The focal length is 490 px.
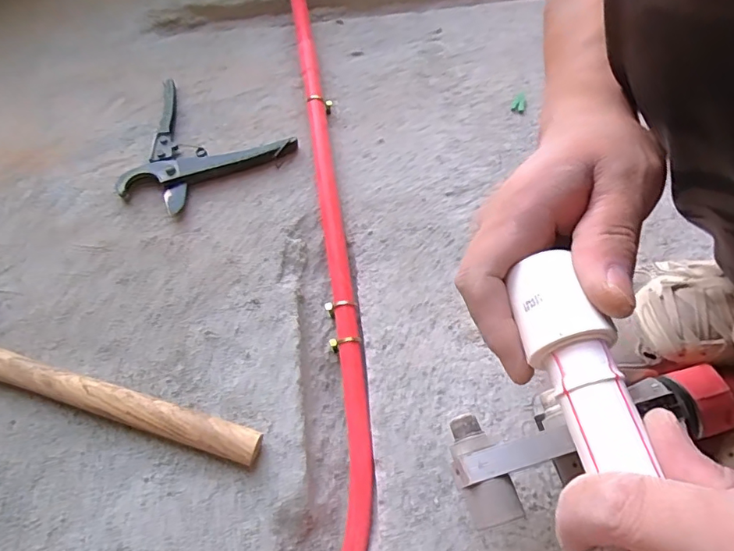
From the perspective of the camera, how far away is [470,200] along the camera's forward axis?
1.778 feet

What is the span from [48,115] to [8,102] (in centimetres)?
4.9

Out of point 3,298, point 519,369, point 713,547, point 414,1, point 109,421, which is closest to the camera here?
point 713,547

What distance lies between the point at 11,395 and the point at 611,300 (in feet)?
1.549

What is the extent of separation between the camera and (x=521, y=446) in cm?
33.0

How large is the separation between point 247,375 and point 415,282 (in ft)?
0.600

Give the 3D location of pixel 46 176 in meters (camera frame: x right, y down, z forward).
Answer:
(-0.339, -0.104, 0.523)

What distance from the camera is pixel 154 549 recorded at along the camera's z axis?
0.379 meters

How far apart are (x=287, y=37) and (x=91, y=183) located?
31.0cm

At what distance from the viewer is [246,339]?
45.8 centimetres

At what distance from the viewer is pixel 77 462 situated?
0.404 metres

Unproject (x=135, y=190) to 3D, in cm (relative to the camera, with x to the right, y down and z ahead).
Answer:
(-24.2, -8.9, 51.5)

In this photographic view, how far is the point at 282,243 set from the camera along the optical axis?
1.668ft

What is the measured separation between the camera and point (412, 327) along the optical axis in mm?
469

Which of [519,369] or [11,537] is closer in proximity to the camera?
[519,369]

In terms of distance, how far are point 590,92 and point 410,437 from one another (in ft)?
0.976

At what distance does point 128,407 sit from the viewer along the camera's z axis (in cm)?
40.7

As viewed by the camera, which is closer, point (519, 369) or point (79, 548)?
point (519, 369)

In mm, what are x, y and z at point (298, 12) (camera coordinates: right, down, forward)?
(-89, -342, 643)

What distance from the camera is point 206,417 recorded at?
1.341 feet

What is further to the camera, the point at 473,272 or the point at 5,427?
the point at 5,427

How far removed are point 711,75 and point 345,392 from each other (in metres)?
0.355

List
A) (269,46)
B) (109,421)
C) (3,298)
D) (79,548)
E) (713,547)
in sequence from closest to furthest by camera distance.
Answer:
(713,547) < (79,548) < (109,421) < (3,298) < (269,46)
